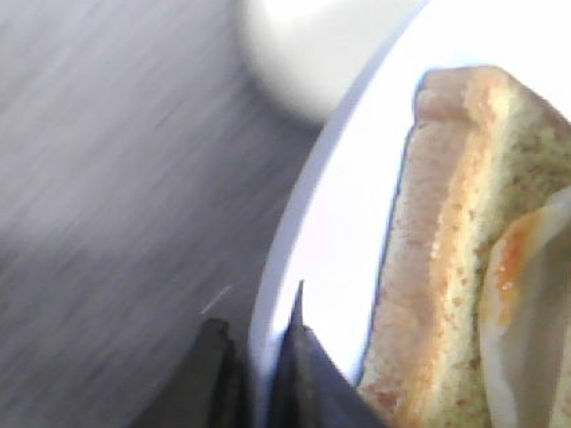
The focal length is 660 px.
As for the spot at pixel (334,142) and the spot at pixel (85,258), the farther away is the spot at pixel (85,258).
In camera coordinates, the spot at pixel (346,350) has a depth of 0.154 m.
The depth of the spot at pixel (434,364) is 0.146 m.
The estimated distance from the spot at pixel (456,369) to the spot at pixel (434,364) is 0.007 m.
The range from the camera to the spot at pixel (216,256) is 0.208 m.
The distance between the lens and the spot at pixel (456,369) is 0.150 m.
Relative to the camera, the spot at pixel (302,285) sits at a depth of 0.116 m.
